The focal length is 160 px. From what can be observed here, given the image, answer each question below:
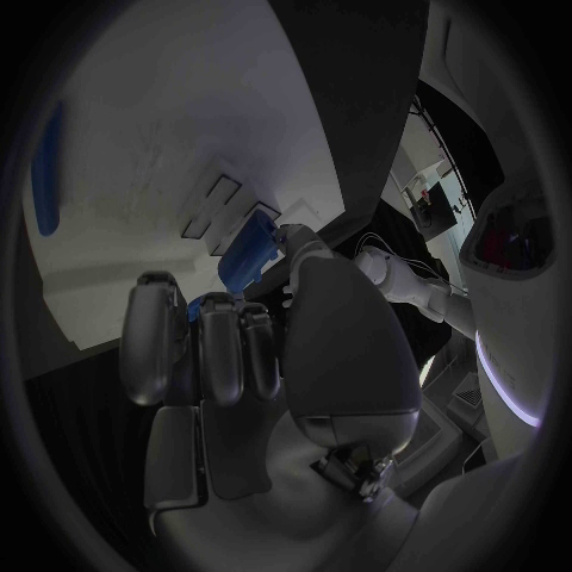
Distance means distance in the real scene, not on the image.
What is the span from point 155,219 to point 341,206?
0.284 metres

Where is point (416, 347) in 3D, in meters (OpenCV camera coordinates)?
(1.118, 0.407, 1.011)

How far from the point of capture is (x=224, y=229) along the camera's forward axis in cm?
12.8

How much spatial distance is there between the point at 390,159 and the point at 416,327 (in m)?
1.314

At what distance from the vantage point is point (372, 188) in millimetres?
271

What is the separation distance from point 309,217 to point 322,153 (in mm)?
111

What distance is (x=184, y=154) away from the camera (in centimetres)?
6.6

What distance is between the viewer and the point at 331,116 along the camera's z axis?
3.66 inches

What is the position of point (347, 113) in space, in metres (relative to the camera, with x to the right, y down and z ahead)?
(0.054, -0.113, 0.095)

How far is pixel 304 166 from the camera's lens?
0.131 meters

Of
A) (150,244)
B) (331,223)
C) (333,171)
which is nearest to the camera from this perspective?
(150,244)

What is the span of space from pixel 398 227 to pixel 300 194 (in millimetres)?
1393

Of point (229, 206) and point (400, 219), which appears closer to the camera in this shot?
point (229, 206)

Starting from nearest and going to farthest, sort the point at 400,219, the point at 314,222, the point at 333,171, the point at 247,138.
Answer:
the point at 247,138, the point at 333,171, the point at 314,222, the point at 400,219

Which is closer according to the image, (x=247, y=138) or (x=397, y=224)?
(x=247, y=138)

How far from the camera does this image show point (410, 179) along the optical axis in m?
0.982

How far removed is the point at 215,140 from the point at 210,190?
0.084ft

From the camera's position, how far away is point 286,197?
159 millimetres

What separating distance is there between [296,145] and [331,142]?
0.041m

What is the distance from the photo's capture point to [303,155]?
0.388ft

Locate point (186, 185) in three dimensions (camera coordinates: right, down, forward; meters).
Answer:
(-0.060, -0.051, 0.084)

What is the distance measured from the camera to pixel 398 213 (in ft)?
3.703

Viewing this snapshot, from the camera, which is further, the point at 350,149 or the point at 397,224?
the point at 397,224
